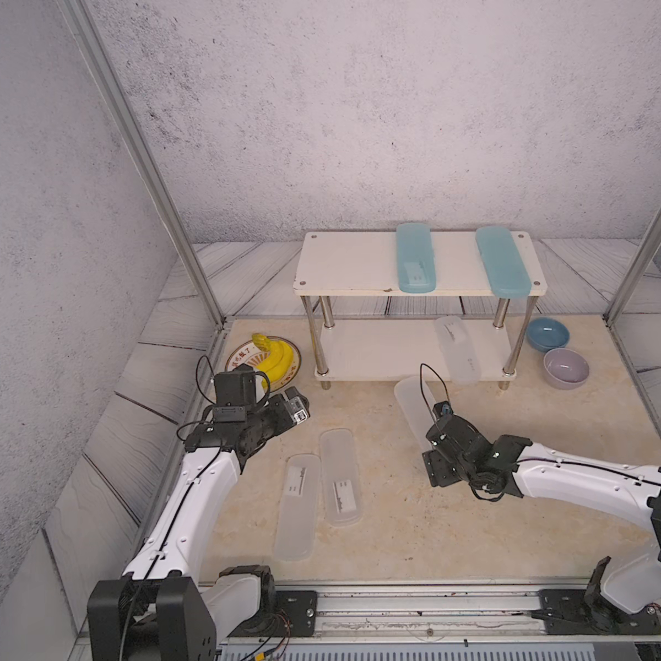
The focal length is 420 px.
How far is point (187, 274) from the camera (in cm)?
112.0
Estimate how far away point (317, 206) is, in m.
1.012
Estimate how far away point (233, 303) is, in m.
1.245
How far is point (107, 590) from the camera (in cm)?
39.7
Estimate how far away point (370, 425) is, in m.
1.009
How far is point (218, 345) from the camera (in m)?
1.209
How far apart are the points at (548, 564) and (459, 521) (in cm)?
18.4
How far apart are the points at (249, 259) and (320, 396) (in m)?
0.420
